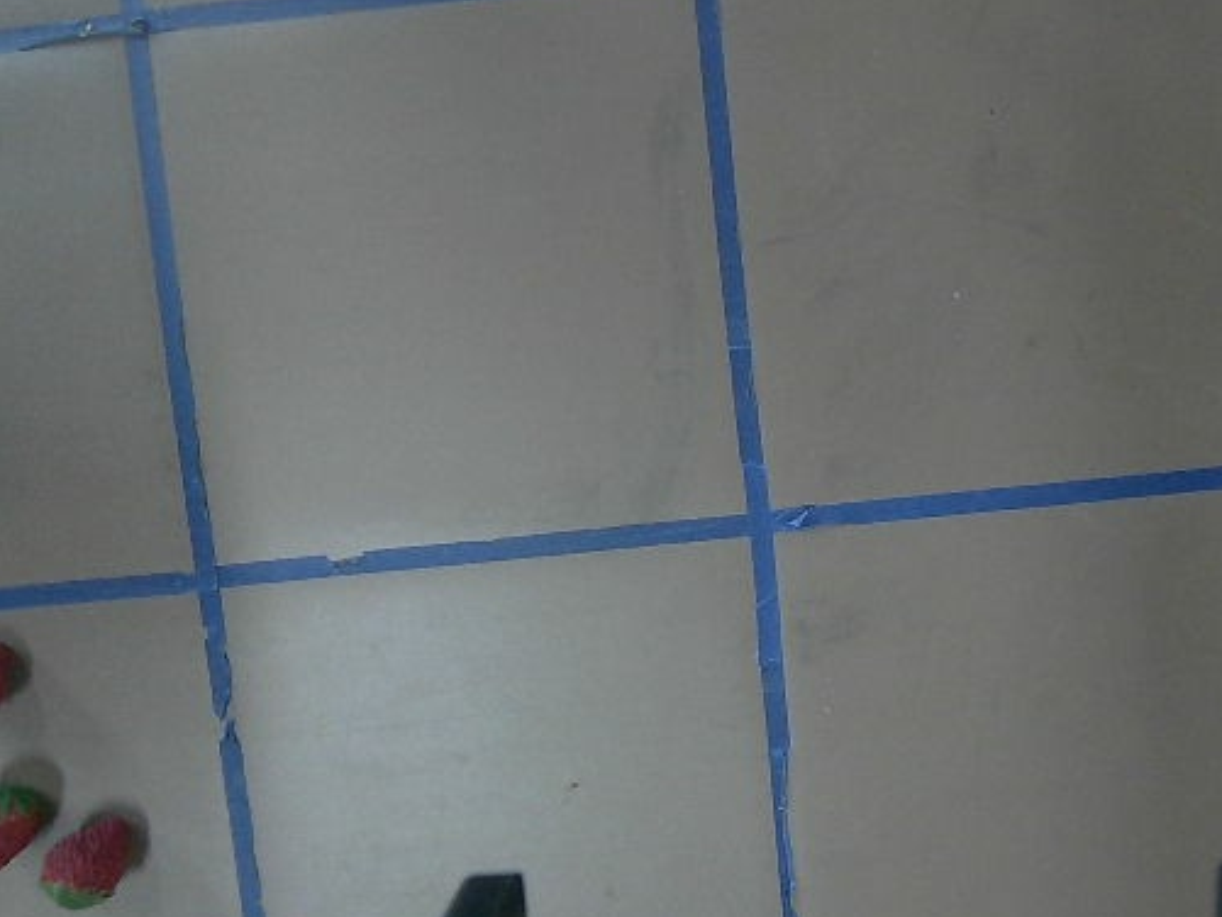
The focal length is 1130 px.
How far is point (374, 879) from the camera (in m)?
0.511
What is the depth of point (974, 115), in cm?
47.7
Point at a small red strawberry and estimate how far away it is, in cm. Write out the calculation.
Pixel: (84, 867)
Edges: (74, 834), (111, 892)
Span in pixels = √((111 - 74)² + (892 - 834)²) = 69 px
True span ≈ 3.0 cm
Distance = focal length × true span / span in pixels = 1130 × 3.0 / 69 = 49.1 cm
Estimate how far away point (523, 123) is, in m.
0.478
